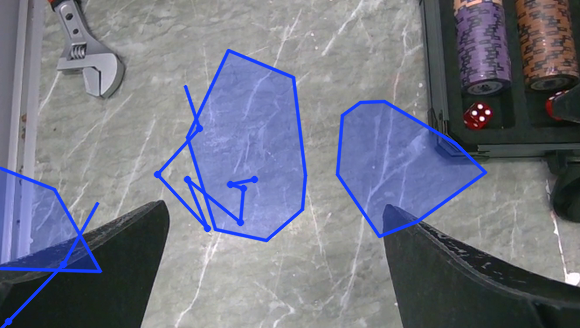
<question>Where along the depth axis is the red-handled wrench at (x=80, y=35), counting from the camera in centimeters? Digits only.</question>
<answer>40.4</answer>
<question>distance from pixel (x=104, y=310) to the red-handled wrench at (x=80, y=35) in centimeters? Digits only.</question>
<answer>39.6</answer>
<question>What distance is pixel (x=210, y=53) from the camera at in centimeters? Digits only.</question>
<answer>39.9</answer>
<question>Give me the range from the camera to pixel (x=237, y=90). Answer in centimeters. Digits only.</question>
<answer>38.8</answer>
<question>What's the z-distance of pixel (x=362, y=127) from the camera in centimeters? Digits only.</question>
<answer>36.9</answer>
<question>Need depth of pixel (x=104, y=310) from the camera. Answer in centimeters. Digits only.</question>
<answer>9.9</answer>
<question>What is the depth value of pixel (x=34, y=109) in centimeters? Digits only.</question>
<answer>40.6</answer>
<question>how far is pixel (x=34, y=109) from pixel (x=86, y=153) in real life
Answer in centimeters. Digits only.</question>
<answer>8.5</answer>
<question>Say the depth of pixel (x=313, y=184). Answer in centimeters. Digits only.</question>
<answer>36.2</answer>
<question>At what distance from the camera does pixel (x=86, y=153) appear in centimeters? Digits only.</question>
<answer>38.8</answer>
